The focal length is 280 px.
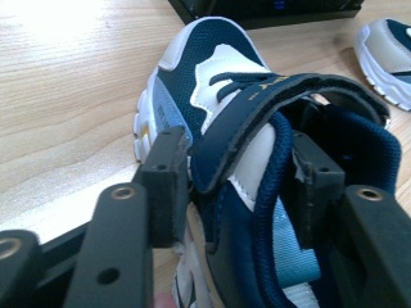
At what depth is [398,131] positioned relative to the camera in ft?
0.886

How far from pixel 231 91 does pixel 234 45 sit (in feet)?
0.224

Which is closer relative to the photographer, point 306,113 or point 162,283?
point 306,113

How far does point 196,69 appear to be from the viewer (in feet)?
0.491

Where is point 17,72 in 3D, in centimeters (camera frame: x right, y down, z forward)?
(-11.3, -4.9, 17.0)

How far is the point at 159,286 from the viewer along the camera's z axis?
138 millimetres

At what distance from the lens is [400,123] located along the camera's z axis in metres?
0.278

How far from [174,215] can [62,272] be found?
0.099 feet

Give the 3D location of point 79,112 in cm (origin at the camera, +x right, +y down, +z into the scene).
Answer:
(-7.6, -2.5, 17.0)

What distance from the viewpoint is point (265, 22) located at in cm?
27.5

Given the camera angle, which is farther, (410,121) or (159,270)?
(410,121)

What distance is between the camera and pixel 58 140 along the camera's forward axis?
0.157 metres

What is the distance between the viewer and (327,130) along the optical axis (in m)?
0.106

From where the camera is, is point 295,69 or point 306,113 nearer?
point 306,113

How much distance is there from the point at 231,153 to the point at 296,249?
0.045m

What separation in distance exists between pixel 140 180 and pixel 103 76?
13.3cm

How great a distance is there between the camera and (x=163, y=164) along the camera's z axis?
8.1 cm
